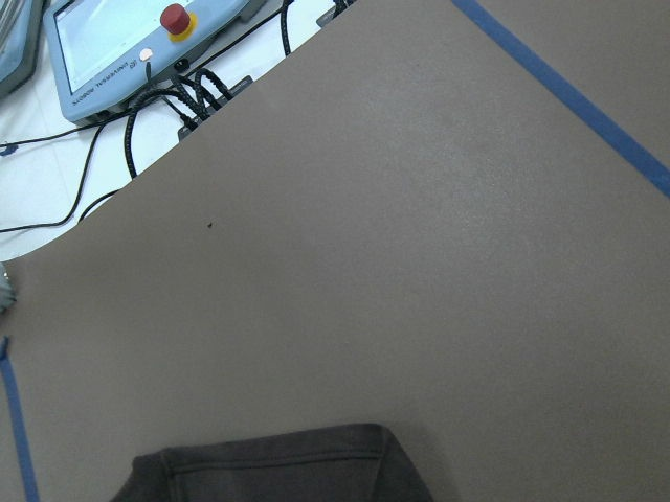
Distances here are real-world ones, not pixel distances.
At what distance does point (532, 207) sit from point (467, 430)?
0.116 m

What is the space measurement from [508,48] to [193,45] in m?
0.325

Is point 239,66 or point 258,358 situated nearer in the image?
point 258,358

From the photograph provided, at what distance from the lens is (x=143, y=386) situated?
0.973ft

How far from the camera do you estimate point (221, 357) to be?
285 mm

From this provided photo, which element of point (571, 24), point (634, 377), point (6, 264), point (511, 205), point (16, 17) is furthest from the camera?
point (16, 17)

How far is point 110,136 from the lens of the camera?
540 mm

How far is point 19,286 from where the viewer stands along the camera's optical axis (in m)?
0.364

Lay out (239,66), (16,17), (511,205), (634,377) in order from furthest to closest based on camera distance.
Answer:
(16,17) → (239,66) → (511,205) → (634,377)

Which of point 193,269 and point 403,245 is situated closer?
point 403,245

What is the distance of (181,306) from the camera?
12.11 inches

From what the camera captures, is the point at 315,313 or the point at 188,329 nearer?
the point at 315,313

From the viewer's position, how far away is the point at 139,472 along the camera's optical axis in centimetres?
27.7

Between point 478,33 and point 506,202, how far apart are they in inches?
4.51

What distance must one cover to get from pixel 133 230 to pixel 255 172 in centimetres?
10.1

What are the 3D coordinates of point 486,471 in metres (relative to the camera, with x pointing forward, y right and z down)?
(0.218, 0.067, 0.100)

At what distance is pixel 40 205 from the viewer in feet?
1.799

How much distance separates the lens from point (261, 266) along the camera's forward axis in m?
0.297

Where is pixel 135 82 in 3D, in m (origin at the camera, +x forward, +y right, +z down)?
(0.510, -0.211, -0.177)

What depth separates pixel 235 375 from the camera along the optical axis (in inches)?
10.92

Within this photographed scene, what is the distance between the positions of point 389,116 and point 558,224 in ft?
0.391

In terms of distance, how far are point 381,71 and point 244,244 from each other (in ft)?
0.465

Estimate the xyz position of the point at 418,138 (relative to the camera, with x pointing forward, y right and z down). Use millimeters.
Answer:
(287, 48, -66)
